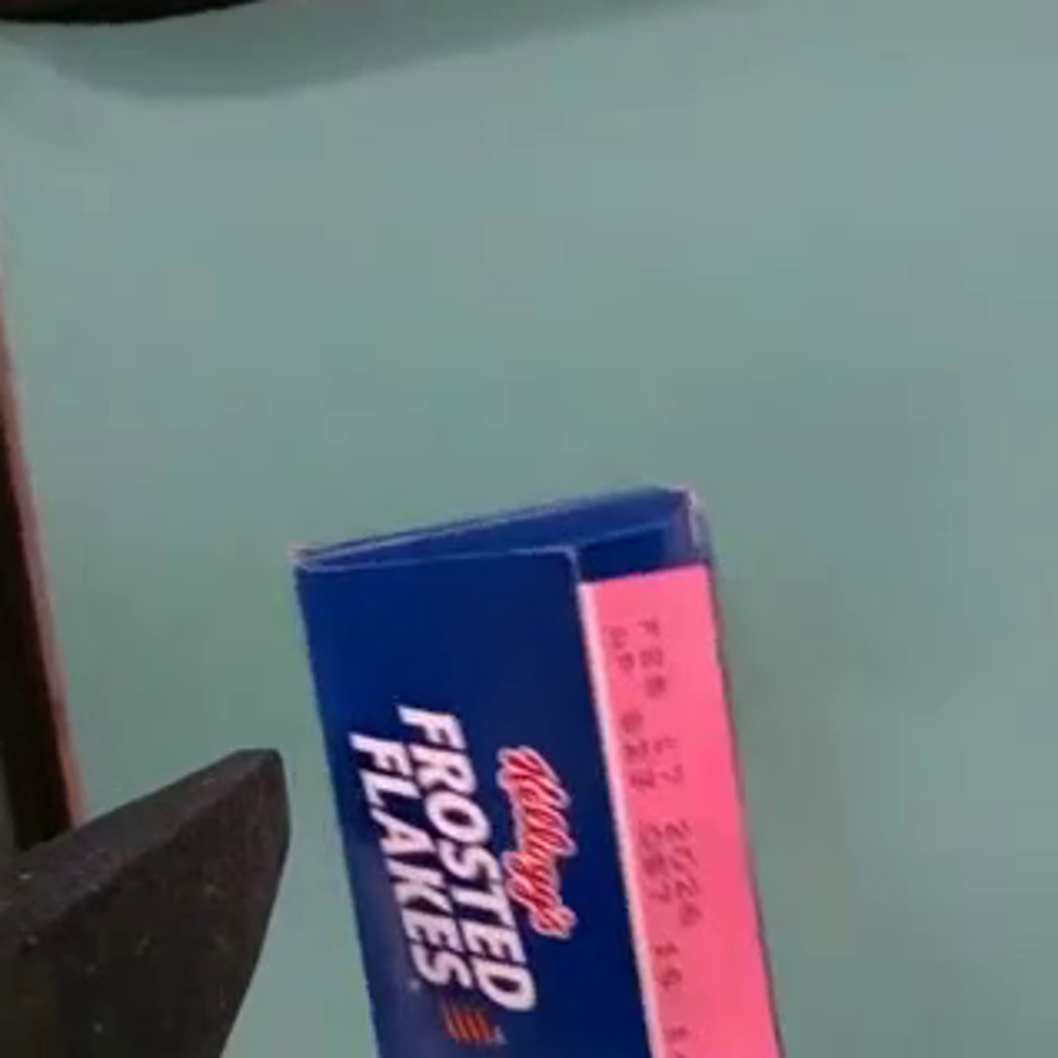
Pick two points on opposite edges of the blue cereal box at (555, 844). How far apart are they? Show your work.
Real size ≈ 4.0 cm
Opposite edges: (350, 875), (742, 817)
Size in pixels = √((742 − 350)² + (875 − 817)²) = 396 px
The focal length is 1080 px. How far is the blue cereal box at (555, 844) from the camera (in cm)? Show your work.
Distance from the camera = focal length × real size / size in pixels = 1080 × 4.0 / 396 = 10.9 cm
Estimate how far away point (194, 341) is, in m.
0.259
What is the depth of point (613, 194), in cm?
25.3
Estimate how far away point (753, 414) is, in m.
0.252
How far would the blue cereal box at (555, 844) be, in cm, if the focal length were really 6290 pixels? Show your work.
Distance from the camera = focal length × real size / size in pixels = 6290 × 4.0 / 396 = 63.5 cm
